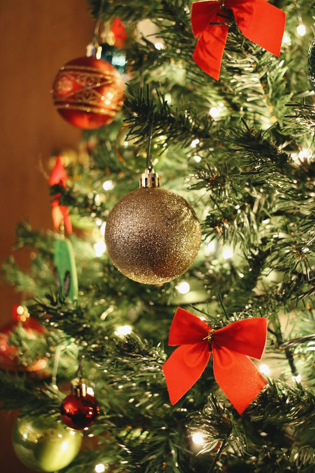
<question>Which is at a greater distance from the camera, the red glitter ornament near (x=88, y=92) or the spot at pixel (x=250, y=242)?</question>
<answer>The red glitter ornament near (x=88, y=92).</answer>
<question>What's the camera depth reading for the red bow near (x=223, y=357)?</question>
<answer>Approx. 29.6 centimetres.</answer>
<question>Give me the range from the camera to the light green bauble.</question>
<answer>Approx. 37.1 centimetres.</answer>
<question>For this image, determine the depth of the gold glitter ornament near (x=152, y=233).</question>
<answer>Approx. 29.9 centimetres.</answer>
